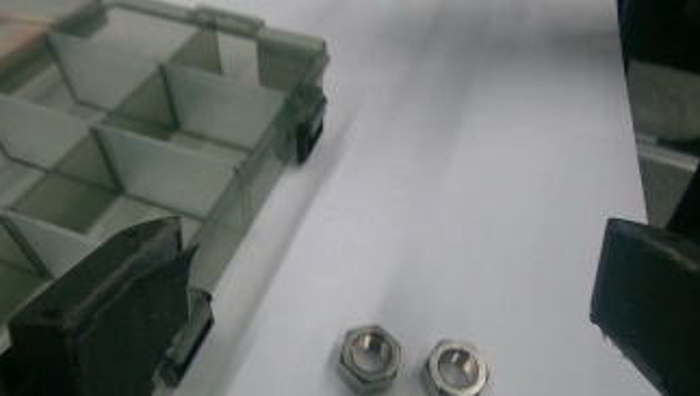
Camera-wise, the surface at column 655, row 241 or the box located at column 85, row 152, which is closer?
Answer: the surface at column 655, row 241
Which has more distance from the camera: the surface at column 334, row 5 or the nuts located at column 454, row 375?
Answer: the surface at column 334, row 5
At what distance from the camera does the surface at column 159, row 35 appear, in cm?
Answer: 26.3 centimetres
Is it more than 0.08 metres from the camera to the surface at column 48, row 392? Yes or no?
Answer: no
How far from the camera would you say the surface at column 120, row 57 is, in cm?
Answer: 22.4 centimetres
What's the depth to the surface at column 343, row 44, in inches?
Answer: 12.6 inches
